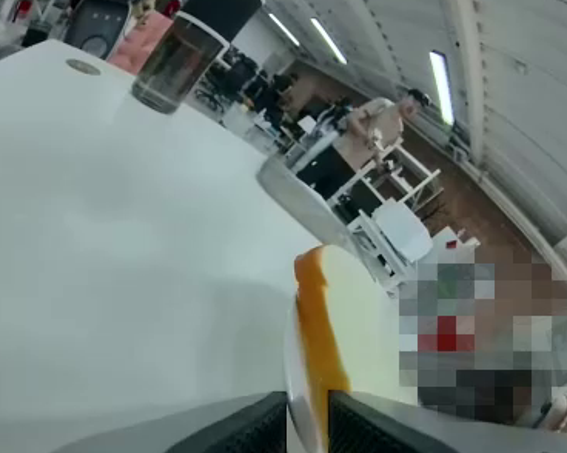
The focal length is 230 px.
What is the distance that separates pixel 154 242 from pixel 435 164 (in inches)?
190.90

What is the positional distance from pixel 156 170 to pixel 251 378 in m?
0.226

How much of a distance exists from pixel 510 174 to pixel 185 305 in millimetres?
4533

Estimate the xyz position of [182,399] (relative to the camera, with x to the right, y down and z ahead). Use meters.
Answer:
(-0.058, 0.091, 0.101)

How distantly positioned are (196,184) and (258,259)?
0.120 meters

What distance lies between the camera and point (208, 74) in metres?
4.602

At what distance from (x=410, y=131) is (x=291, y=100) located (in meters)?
3.197

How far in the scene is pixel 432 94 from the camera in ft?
11.190

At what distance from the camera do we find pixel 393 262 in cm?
138.0

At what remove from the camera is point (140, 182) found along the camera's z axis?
0.695 ft

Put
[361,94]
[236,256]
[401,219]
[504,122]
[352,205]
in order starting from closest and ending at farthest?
[236,256] < [401,219] < [504,122] < [352,205] < [361,94]

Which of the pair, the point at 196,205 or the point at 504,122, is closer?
the point at 196,205

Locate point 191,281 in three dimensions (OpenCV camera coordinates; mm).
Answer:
(-71, 40, 172)

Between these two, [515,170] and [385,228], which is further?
[515,170]

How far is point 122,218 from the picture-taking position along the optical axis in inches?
6.62

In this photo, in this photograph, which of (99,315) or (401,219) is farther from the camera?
(401,219)

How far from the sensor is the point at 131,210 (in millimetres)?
180

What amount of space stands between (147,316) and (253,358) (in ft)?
0.260

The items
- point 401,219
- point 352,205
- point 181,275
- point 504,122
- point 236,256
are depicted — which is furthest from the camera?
point 352,205

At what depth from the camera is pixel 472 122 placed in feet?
8.761

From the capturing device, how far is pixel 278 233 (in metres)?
0.348

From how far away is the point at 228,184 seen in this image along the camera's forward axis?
0.346 m

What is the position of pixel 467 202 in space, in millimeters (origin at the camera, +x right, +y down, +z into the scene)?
(3098, -539, 3345)
